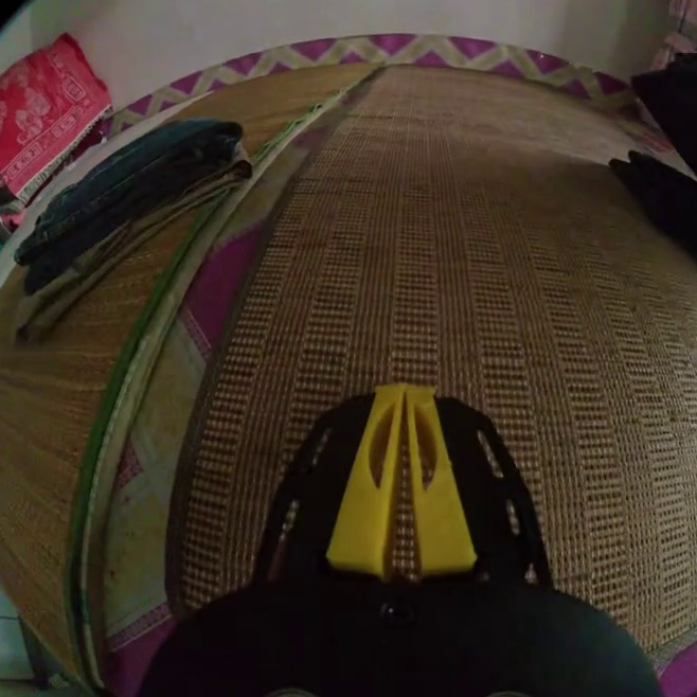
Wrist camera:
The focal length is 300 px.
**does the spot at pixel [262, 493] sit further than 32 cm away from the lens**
nope

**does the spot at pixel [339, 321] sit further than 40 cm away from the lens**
nope

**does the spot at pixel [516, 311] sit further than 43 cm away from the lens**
nope

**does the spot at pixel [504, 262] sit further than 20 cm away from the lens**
yep

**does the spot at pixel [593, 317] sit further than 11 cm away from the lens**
yep

